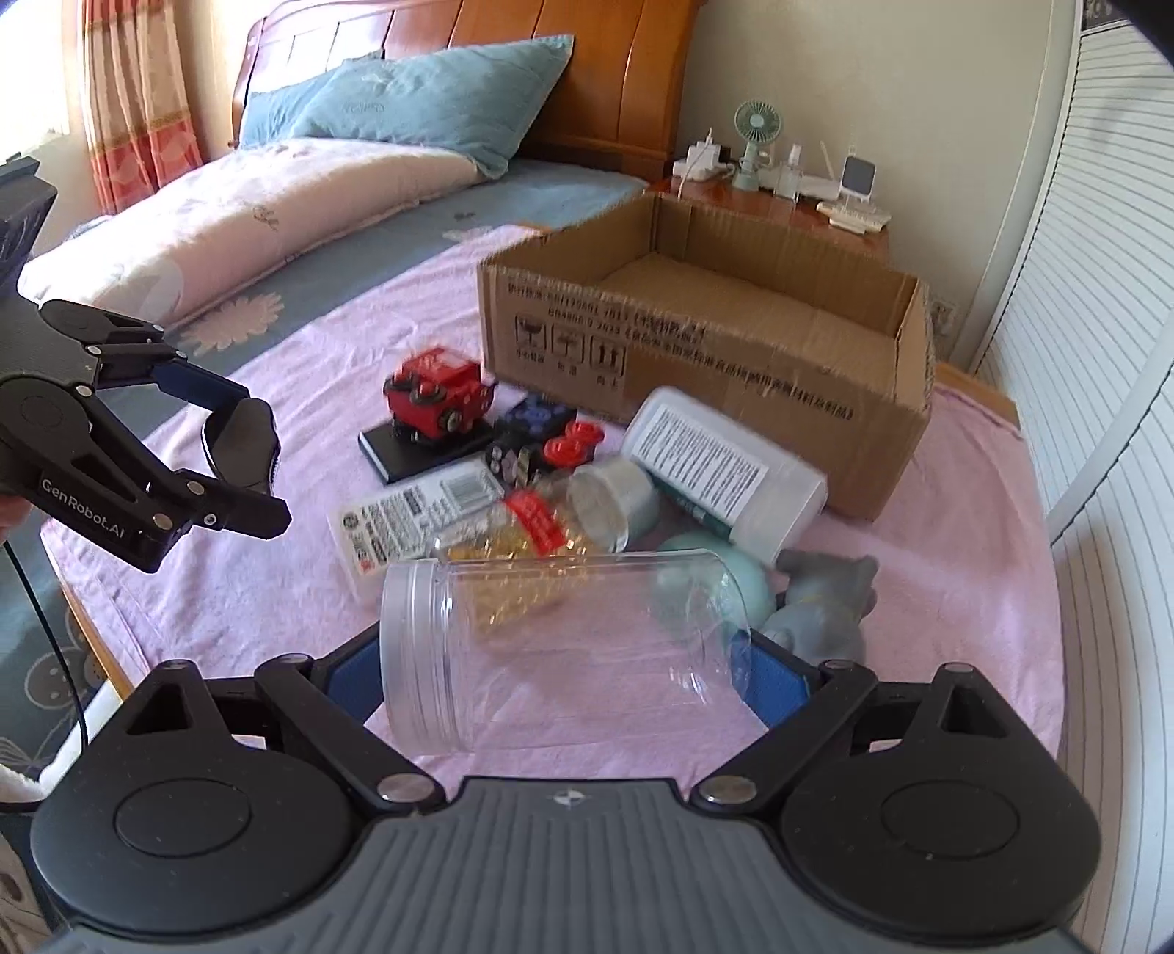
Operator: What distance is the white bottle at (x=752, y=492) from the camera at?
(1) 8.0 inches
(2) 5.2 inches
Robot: 1
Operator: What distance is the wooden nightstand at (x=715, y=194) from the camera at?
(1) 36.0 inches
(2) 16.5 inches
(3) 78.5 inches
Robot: 1
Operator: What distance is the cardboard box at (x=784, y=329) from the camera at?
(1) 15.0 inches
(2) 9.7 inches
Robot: 1
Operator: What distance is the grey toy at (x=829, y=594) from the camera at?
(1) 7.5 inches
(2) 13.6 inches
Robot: 1
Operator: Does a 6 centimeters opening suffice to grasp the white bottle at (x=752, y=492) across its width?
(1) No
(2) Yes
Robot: 2
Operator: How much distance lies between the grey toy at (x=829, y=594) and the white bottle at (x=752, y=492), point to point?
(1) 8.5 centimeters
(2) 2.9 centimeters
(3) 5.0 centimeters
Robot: 3
